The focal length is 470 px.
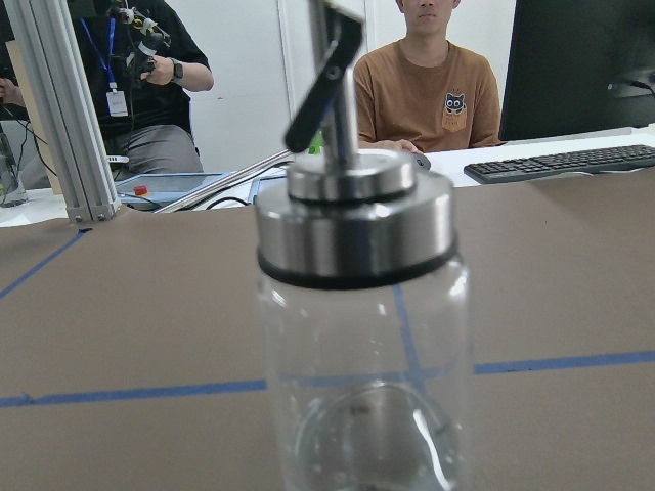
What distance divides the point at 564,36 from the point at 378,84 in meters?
0.83

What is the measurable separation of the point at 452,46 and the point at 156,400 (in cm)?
149.8

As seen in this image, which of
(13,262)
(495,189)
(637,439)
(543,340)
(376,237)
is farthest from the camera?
(495,189)

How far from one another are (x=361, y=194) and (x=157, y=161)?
4.900 ft

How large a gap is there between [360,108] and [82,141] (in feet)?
3.43

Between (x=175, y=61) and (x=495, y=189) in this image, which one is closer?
(x=495, y=189)

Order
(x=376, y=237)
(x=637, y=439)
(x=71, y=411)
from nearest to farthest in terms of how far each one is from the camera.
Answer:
(x=376, y=237) < (x=637, y=439) < (x=71, y=411)

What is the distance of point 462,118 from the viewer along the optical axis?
1.50 meters

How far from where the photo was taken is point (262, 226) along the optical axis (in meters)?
0.12

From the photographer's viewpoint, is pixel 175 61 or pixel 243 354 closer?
pixel 243 354

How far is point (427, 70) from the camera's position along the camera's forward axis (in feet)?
4.86

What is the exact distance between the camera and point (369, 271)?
10.7cm

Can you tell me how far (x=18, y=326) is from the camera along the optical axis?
0.41 metres

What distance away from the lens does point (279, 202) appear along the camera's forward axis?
0.378 ft

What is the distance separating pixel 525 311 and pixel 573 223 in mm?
205

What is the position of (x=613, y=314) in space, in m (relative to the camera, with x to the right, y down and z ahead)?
(0.210, 0.052, 0.348)

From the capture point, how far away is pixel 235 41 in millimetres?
2350

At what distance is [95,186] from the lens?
0.64 metres

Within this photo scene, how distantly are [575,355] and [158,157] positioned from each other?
4.643 ft

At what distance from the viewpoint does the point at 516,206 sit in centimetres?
58.3

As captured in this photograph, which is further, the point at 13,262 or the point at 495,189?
the point at 495,189

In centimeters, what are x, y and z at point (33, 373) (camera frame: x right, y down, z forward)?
(-21.7, 9.5, 34.6)

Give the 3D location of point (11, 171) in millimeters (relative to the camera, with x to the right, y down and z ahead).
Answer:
(-824, -189, 1226)
